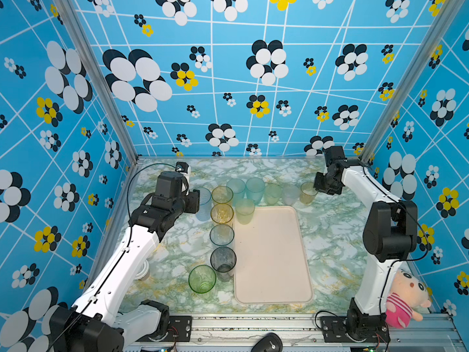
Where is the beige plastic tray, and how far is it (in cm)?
(262, 264), 87.9 cm
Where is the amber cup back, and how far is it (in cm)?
(226, 195), 97.4 cm
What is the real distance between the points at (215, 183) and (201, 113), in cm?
32.4
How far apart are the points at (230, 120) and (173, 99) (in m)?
0.265
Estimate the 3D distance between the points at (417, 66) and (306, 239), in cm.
75.3
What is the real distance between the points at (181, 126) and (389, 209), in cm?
90.5
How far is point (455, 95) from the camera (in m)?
0.759
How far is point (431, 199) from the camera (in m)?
0.848
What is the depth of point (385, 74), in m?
0.932
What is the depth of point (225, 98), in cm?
102.5
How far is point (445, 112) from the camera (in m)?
0.786
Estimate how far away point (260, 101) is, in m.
1.035
